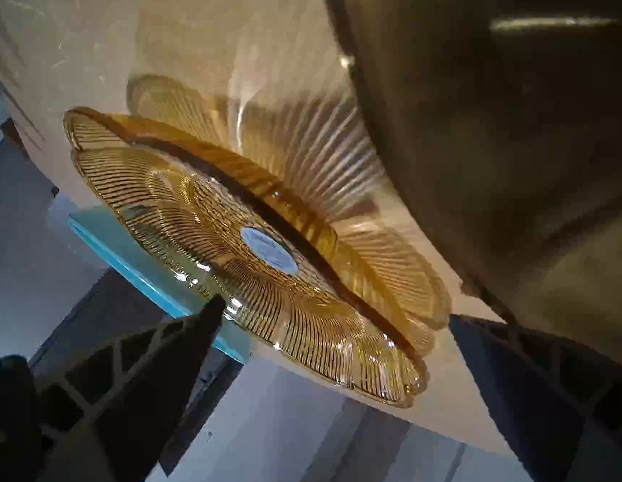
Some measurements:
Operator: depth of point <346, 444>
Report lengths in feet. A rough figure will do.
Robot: 6 ft
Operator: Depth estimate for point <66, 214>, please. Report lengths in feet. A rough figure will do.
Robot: 5 ft
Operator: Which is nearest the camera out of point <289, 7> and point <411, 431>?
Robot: point <289, 7>
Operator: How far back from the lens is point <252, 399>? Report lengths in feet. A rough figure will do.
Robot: 10 ft
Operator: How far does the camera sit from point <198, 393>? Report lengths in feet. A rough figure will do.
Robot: 11 ft
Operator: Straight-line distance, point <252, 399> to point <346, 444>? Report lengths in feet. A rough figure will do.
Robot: 4 ft
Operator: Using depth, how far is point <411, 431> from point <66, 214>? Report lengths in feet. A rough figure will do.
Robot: 6 ft
